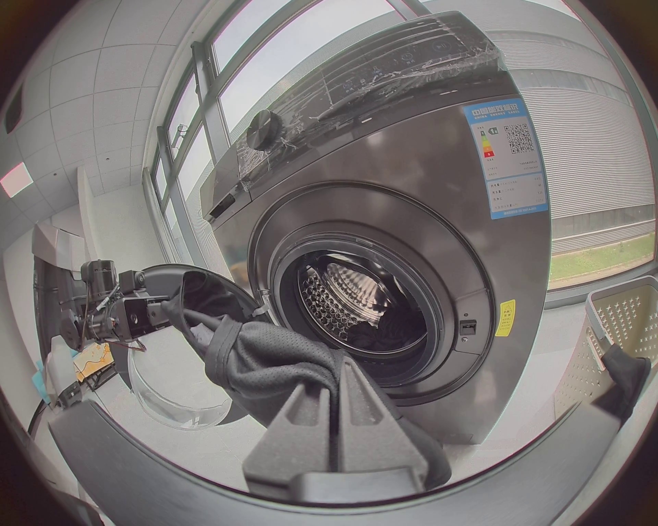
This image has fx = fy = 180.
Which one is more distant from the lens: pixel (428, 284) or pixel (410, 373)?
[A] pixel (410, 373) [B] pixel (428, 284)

A

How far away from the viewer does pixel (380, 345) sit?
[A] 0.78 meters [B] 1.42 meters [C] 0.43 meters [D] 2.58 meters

C

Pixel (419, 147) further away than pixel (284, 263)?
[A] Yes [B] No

B

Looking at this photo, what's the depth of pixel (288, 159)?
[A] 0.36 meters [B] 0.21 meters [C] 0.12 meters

B

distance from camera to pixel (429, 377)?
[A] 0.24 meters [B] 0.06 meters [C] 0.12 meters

A

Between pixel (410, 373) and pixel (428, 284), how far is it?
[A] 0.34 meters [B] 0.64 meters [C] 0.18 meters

C

